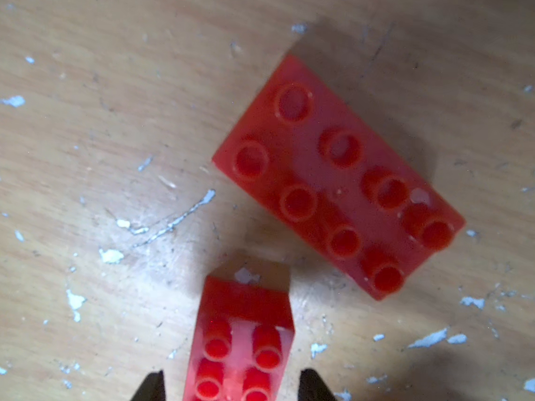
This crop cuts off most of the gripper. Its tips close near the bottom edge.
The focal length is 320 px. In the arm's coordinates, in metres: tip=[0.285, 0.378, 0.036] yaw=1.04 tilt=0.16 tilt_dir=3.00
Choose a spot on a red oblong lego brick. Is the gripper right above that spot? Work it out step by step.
Red oblong lego brick: at (235, 383)
Going straight down, the gripper lands at: (226, 367)
Offset right in the picture ≈ 0.003 m
Offset up in the picture ≈ -0.007 m
Picture right, in the arm's axes = (cos(yaw), sin(yaw)) = (cos(1.04), sin(1.04)) = (0.506, 0.862)
Picture up, in the arm's axes = (-sin(yaw), cos(yaw)) = (-0.862, 0.506)
Move = offset right × picture right + offset up × picture up = 0.003 × (0.506, 0.862) + (-0.007) × (-0.862, 0.506) = (0.008, -0.001) m
Target = tip + move = (0.285, 0.378) + (0.008, -0.001) = (0.293, 0.377) m
Length of the move = √(0.008² + (-0.001)²) = 0.008 m
Lined up (within 0.02 m)? 0.008 < 0.02, so yes
